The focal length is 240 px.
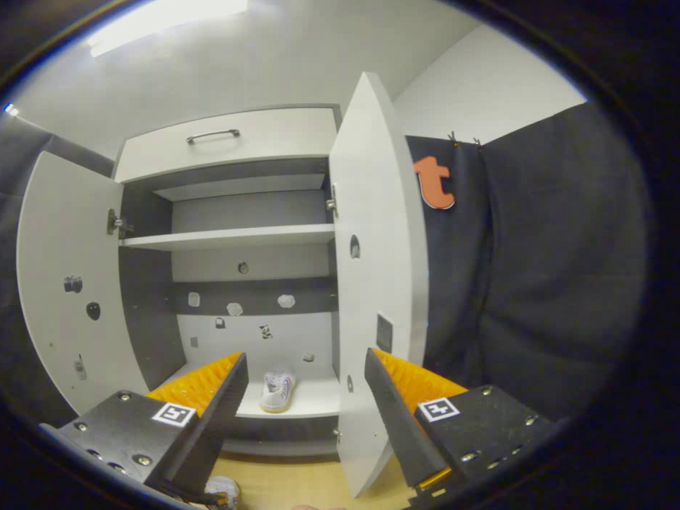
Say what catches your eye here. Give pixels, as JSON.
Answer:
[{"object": "open shoe cabinet", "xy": [231, 239]}]

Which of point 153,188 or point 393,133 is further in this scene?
point 153,188

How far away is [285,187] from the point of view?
0.620 metres

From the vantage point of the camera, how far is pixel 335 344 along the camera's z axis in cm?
60.7

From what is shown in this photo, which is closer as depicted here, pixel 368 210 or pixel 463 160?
pixel 368 210

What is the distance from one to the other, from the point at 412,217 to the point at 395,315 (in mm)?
89

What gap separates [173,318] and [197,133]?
61.7cm

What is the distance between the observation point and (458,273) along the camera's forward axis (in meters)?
1.006

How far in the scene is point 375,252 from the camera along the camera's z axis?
22.4 cm

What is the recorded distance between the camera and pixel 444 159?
1021 millimetres

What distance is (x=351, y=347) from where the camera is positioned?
1.054 ft

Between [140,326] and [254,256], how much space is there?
1.357 ft

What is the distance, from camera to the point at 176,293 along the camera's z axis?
23.58 inches

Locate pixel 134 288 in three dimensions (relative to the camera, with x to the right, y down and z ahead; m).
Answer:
(-0.503, 0.096, 0.398)

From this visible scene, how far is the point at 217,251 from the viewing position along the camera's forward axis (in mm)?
639

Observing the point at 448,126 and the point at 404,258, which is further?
the point at 448,126

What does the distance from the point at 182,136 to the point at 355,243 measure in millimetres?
491

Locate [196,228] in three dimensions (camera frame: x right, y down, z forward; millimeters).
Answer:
(-445, -98, 617)
